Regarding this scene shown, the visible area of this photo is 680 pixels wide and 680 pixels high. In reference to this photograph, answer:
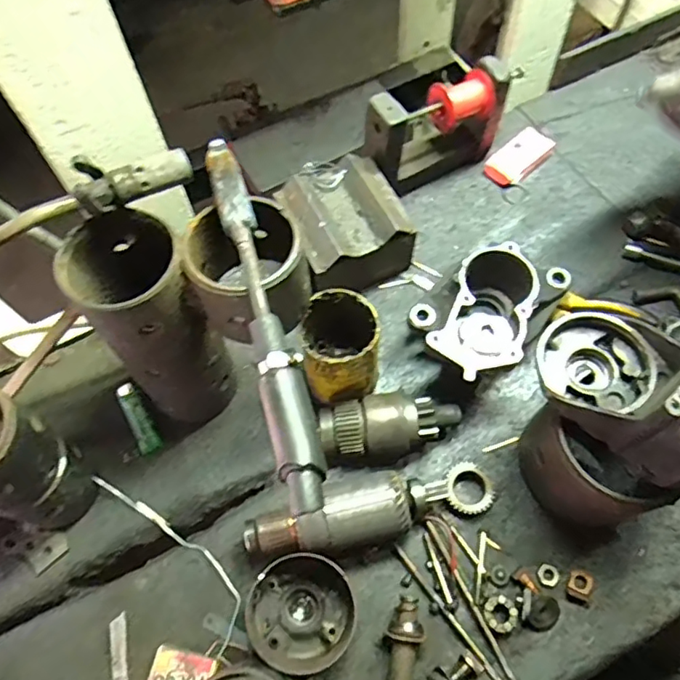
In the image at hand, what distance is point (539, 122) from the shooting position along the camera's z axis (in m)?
0.793

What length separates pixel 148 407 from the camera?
597 millimetres

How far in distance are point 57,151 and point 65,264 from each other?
29.3 centimetres

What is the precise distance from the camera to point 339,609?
51.1 cm

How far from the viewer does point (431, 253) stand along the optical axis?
2.280 ft

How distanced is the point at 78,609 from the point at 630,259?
2.277ft

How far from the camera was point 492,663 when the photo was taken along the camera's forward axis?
0.490 meters

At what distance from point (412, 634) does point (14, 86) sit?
2.084 ft

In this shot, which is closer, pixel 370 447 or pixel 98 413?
pixel 370 447

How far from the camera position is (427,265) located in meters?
0.688

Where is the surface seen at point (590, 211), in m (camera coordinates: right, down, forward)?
(0.311, -0.160, 0.709)

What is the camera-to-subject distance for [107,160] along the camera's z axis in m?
0.677

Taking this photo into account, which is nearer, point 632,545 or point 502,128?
point 632,545

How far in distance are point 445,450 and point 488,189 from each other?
35.1 centimetres

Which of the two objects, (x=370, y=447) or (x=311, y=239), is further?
(x=311, y=239)

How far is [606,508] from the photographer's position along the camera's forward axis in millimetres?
463

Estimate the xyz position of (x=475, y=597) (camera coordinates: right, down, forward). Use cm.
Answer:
(12.2, 23.3, 51.5)

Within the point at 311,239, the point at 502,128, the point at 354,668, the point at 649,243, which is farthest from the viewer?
the point at 502,128

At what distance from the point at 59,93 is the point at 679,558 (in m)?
0.759

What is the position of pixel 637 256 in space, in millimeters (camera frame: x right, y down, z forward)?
(351, -98, 671)

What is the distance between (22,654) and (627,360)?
0.584 metres

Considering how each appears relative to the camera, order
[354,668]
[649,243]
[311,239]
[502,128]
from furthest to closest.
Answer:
1. [502,128]
2. [649,243]
3. [311,239]
4. [354,668]

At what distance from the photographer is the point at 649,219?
667mm
